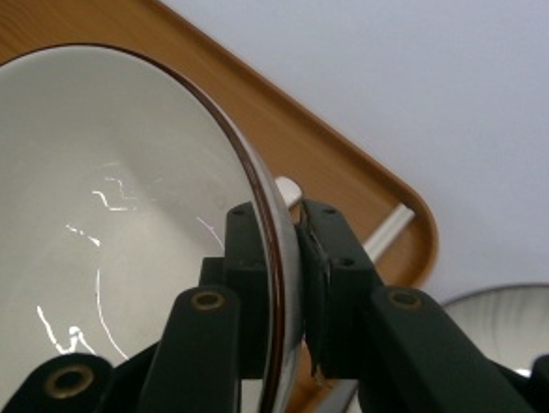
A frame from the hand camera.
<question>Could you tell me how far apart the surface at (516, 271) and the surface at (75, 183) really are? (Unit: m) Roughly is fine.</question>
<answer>about 0.21 meters</answer>
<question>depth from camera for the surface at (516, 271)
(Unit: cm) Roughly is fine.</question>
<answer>about 21 centimeters</answer>
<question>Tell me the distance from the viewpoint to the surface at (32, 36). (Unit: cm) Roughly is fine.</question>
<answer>about 28 centimeters</answer>
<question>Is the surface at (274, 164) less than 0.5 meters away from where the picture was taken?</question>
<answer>yes</answer>
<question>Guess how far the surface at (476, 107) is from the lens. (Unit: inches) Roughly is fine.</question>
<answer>about 9 inches</answer>
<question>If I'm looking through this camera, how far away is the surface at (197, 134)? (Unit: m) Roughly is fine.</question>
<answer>about 0.13 meters</answer>
